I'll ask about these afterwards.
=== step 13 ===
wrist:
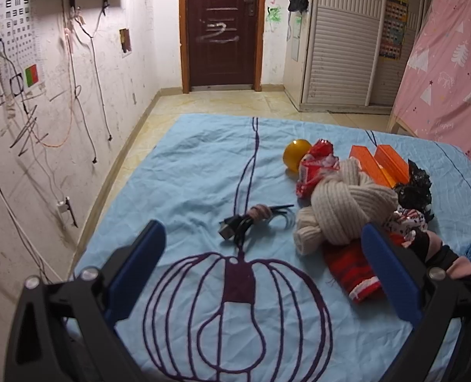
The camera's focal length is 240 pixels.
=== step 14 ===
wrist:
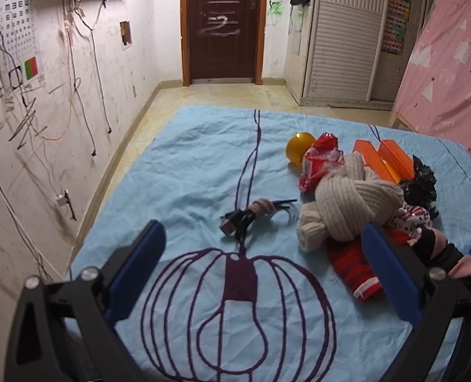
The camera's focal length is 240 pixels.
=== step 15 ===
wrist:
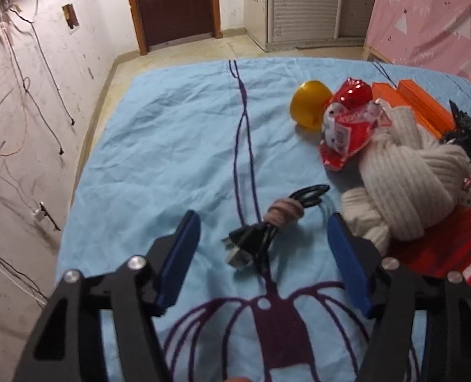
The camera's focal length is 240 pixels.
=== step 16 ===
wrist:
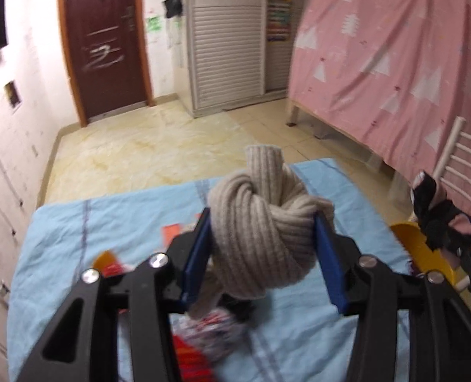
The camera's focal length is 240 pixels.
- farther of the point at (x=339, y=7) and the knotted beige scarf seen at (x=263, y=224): The point at (x=339, y=7).
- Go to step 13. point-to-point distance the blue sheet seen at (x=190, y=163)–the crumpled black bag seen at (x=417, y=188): 0.273 m.
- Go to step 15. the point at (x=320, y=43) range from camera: 1.871 m.
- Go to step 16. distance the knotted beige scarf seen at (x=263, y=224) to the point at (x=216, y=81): 2.170 m.
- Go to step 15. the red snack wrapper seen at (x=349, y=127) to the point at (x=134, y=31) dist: 2.576 m.
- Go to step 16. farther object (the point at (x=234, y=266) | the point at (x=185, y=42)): The point at (x=185, y=42).
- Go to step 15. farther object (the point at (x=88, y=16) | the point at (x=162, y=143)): The point at (x=88, y=16).
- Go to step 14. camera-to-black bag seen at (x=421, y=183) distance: 0.200 m.
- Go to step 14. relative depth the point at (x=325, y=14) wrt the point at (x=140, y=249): 1.391 m.
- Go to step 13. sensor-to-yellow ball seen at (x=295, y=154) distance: 0.271 m.
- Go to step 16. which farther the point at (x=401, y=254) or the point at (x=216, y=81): The point at (x=216, y=81).
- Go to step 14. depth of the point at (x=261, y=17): 1.965 m.
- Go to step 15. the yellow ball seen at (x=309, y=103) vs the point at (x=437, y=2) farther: The point at (x=437, y=2).
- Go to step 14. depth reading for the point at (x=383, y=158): 0.291 m.
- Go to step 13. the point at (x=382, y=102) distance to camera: 2.120 m.
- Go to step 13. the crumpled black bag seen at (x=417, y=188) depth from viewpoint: 0.204 m.
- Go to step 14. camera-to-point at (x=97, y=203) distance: 1.166 m.
